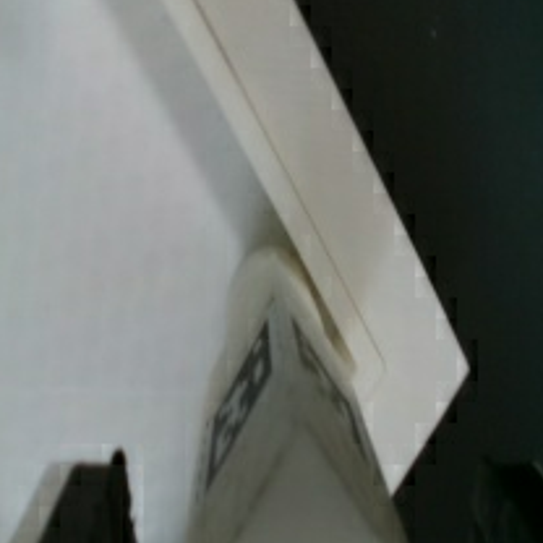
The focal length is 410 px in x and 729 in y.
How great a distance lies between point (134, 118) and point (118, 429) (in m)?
0.07

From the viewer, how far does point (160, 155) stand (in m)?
0.14

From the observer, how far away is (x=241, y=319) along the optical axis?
0.400 ft

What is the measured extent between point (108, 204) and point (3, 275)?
3.9cm

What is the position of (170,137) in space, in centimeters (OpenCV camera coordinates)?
(-3.5, -2.6, 14.4)

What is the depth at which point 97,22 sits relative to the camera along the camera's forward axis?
0.14 m

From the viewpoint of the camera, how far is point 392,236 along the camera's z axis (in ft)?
0.42

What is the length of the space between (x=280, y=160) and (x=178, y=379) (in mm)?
65

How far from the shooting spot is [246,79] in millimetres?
118

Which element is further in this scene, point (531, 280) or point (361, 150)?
point (531, 280)

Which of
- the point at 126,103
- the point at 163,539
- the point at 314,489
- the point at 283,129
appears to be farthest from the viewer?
the point at 163,539

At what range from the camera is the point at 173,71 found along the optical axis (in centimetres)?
14.1

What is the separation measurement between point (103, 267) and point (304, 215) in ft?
0.24

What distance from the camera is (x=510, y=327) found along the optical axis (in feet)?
0.54

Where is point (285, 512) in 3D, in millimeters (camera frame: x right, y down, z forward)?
(2, 21, 62)

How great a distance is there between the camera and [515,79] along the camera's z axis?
0.504 ft

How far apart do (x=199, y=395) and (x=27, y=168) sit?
74mm

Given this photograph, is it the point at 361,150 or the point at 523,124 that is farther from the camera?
the point at 523,124

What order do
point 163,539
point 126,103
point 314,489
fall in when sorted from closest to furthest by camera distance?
point 314,489 < point 126,103 < point 163,539

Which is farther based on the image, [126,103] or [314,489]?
[126,103]

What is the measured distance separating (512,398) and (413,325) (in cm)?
6.8

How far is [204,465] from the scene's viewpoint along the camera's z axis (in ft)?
0.30

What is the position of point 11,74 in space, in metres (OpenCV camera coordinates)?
(-0.087, -0.037, 0.138)
